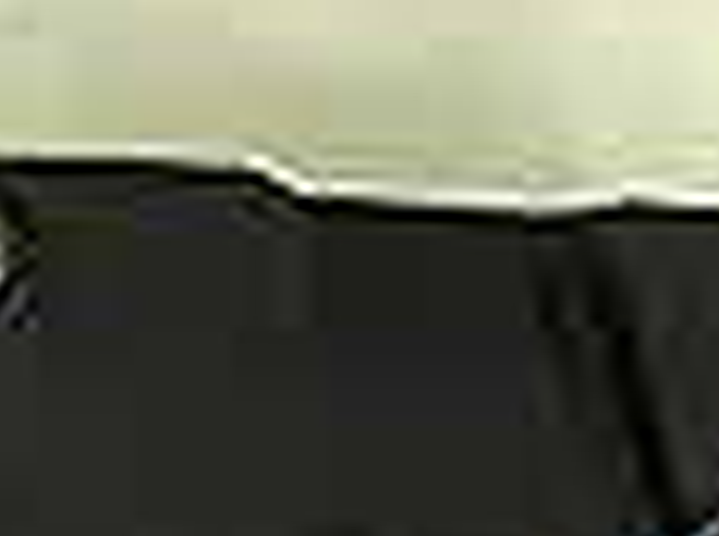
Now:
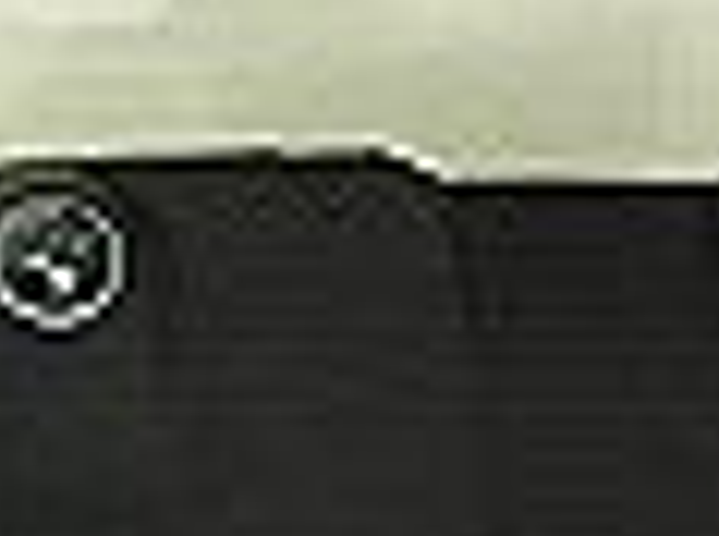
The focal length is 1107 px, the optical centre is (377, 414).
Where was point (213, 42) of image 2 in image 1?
[74, 44]
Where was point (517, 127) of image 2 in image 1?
[363, 149]
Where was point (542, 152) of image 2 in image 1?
[384, 174]
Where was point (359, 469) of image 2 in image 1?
[224, 458]
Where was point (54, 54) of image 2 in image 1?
out of view
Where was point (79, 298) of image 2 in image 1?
out of view
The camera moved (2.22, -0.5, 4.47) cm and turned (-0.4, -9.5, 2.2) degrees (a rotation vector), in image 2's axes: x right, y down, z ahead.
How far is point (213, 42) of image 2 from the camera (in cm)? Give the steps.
Same point in image 1: (74, 44)
Lens distortion: small
With the camera's turn undone = (74, 44) rotated by (0.4, 9.5, -2.2) degrees = (250, 55)
Shift in x = 250 − 213 = 37 px
Pixels from centre = 250 − 377 = -127 px
Depth = (focal length × move right − pixels from centre × move ahead) ÷ shift = (1107 × 2.22 − (-127) × 4.47) ÷ 37 = (2457.54 − (-567.69)) ÷ 37 = 3025.23 ÷ 37 = 81.8 cm
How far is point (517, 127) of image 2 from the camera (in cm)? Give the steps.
Same point in image 1: (363, 149)
Lens distortion: small
With the camera's turn undone = (363, 149) rotated by (0.4, 9.5, -2.2) degrees = (537, 135)
Shift in x = 537 − 517 = 20 px
Pixels from centre = 537 − 377 = 160 px
Depth = (focal length × move right − pixels from centre × move ahead) ÷ shift = (1107 × 2.22 − 160 × 4.47) ÷ 20 = (2457.54 − 715.2) ÷ 20 = 1742.34 ÷ 20 = 87.1 cm
